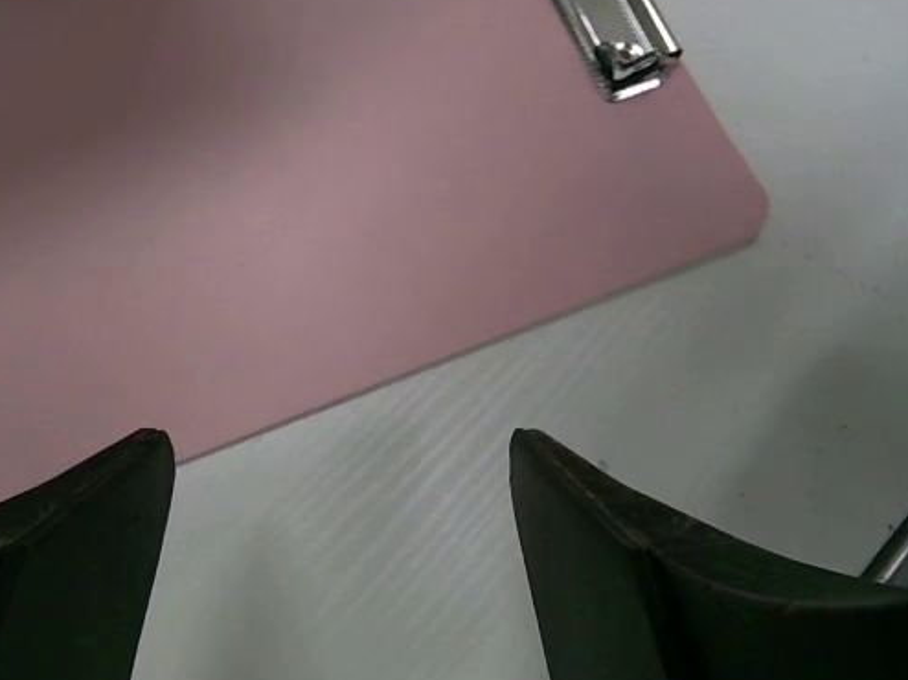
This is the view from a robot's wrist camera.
(1) Which half of the photo, left or right, would you crop off to get rid of the part of the pink board at (192, 175)? Answer in JSON.
Solution: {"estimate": "left"}
(2) If the pink board at (192, 175) gets towed away from the middle of the image, which side goes first, left or right? Answer in JSON.
Solution: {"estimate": "left"}
